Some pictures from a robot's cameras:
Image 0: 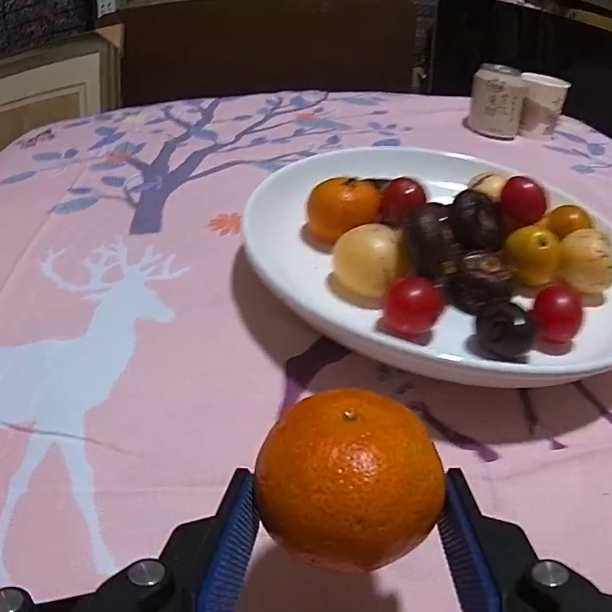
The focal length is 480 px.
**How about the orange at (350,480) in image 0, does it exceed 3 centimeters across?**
yes

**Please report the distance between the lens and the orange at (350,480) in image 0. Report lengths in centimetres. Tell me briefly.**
9.9 centimeters from the camera.

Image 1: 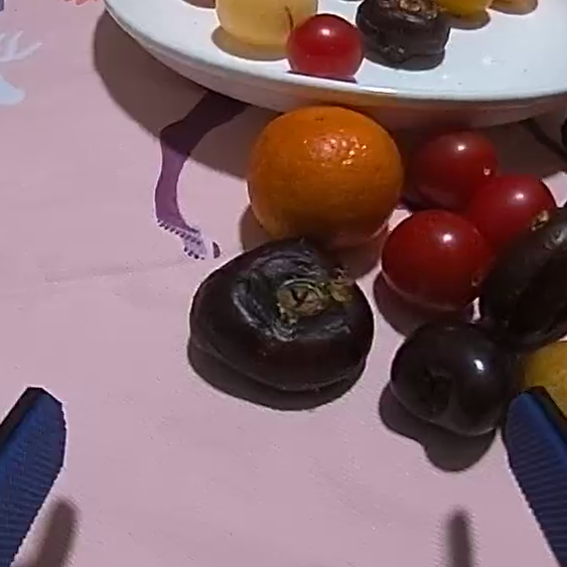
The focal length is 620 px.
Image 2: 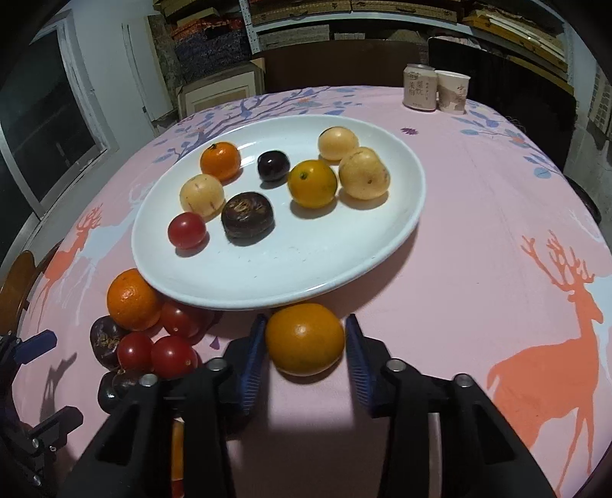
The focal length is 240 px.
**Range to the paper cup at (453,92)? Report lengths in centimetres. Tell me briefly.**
Maybe 28.5 centimeters.

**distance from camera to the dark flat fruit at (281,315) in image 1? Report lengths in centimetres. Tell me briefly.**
About 15.6 centimeters.

